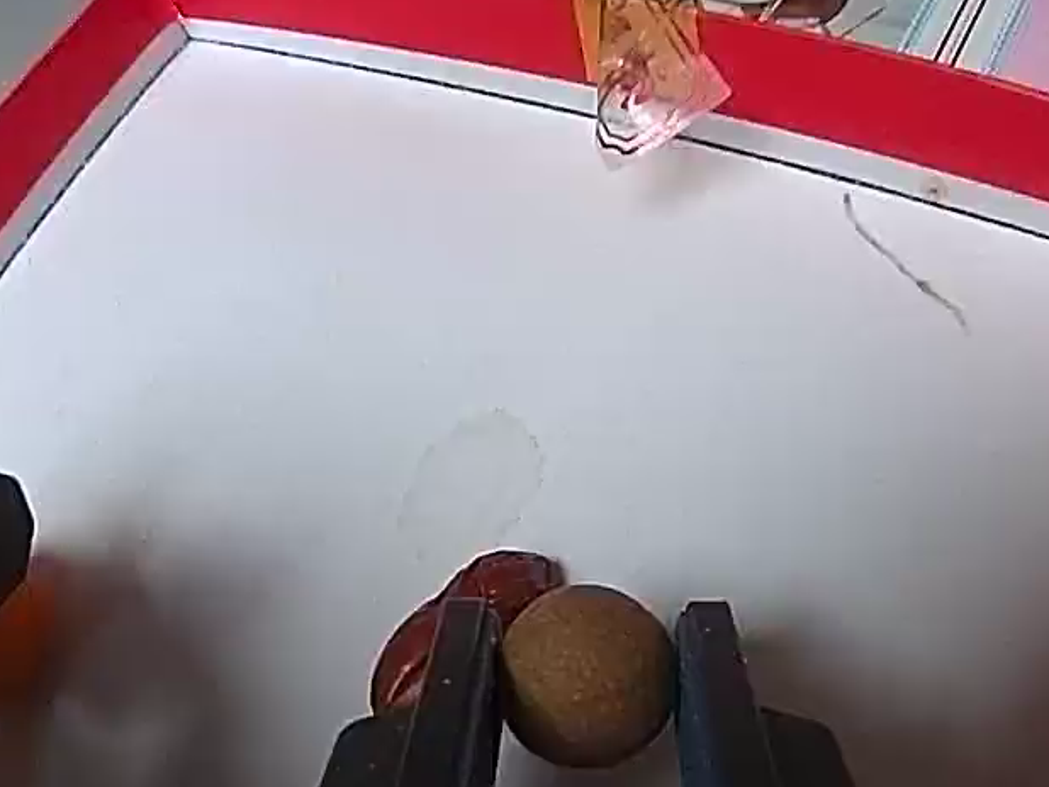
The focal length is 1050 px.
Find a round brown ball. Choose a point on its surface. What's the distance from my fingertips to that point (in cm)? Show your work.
Where the fingertips would meet: pixel (593, 647), depth: about 12.9 cm
Round brown ball: pixel (583, 655), depth: about 11.1 cm
Ahead = object depth - fingertip depth = 11.1 - 12.9 = -1.8 cm
Right of the fingertips: about -0.1 cm
Down from the fingertips: about -0.4 cm
Straight-line distance = sqrt(ahead^2 + right^2 + down^2) = sqrt((-1.8)^2 + (-0.1)^2 + (-0.4)^2) = 1.8 cm
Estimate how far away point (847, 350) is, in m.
0.164
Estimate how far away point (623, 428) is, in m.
0.165
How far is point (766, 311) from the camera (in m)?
0.171
